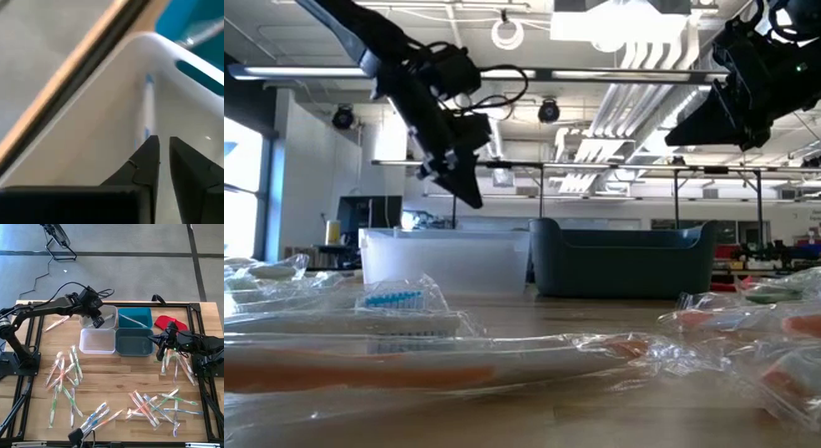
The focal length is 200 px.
Operator: Camera-wise, the spot at pixel column 42, row 57 or the spot at pixel column 113, row 130, which is closer? Reply in plain English.
Robot: The spot at pixel column 113, row 130, it seems.
Operator: The spot at pixel column 80, row 61 closer than 0.34 metres to the lens? Answer yes or no.
Robot: yes
Operator: Tell me the distance from the viewpoint to the spot at pixel column 189, row 112. Round it. Reply in plain English.
Robot: It's 0.2 metres away.
Operator: I'd like the distance from the camera to the spot at pixel column 3, row 129. Round it. Reply in plain English.
Robot: Its depth is about 1.2 metres.
Operator: Determine whether the spot at pixel column 58, row 22 is positioned at a distance of less than 0.74 metres from the camera. Answer yes or no.
Robot: no
